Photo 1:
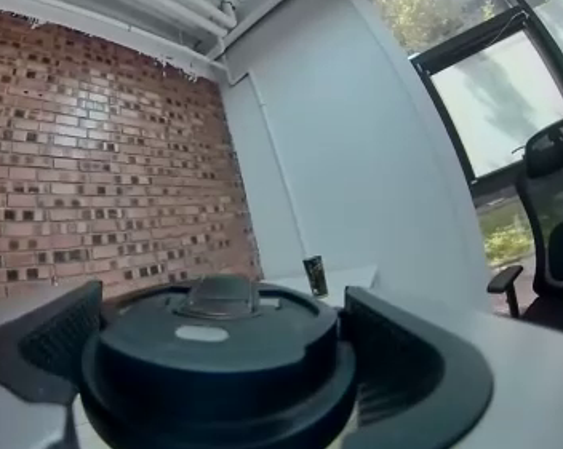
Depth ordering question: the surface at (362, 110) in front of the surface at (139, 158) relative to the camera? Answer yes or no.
no
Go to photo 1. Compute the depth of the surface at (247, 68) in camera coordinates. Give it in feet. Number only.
5.5
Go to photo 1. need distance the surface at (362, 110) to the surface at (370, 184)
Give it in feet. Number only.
1.4
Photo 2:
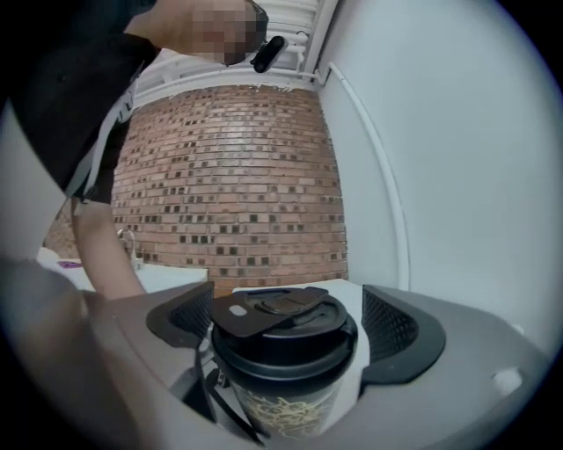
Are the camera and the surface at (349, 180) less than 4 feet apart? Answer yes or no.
yes
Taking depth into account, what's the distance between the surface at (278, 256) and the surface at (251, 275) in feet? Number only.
0.6
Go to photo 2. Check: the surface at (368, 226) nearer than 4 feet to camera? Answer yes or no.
yes
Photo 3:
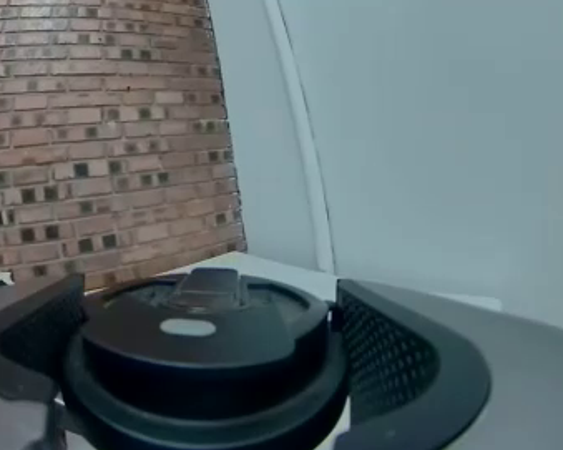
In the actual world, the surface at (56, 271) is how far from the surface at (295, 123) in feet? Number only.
2.8
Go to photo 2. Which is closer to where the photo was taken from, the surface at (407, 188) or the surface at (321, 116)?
surface at (407, 188)
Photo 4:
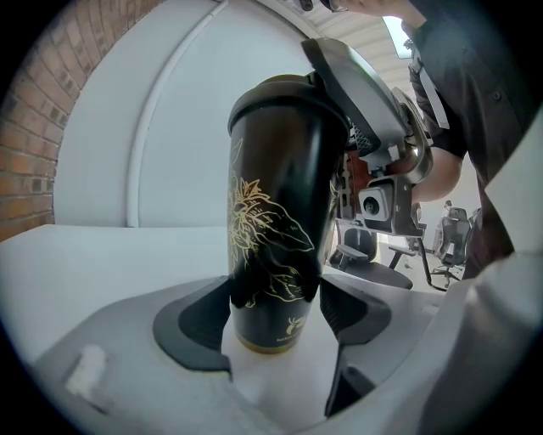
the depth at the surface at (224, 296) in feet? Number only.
0.3
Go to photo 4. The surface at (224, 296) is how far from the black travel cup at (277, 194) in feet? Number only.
0.3
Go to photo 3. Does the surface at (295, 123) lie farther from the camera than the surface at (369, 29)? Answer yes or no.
yes
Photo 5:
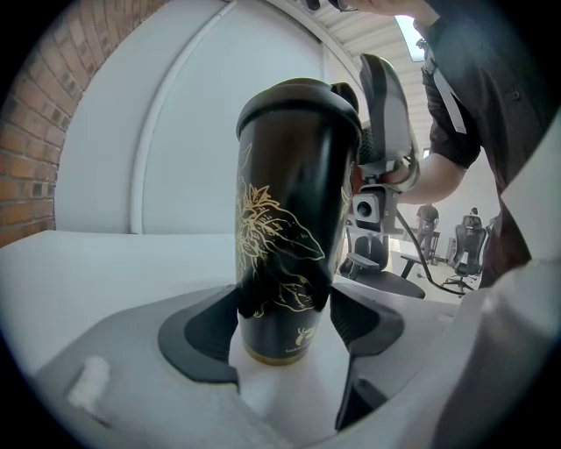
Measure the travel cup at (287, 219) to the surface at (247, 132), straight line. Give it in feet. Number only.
0.2
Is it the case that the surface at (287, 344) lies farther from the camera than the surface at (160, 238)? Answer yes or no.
no
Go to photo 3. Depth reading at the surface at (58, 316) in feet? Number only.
0.2
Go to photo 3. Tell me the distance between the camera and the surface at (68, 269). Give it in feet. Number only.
2.0
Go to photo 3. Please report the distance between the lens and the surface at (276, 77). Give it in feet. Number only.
2.2
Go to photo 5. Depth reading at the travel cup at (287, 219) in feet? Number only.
0.2
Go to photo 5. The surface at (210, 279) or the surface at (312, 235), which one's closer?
surface at (312, 235)
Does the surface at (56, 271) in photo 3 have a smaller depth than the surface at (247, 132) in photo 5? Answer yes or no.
no
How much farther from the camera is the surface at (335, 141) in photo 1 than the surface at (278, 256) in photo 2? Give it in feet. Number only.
2.4
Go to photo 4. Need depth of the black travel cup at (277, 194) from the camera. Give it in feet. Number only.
0.2
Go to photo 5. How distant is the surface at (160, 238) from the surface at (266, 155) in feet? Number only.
1.5
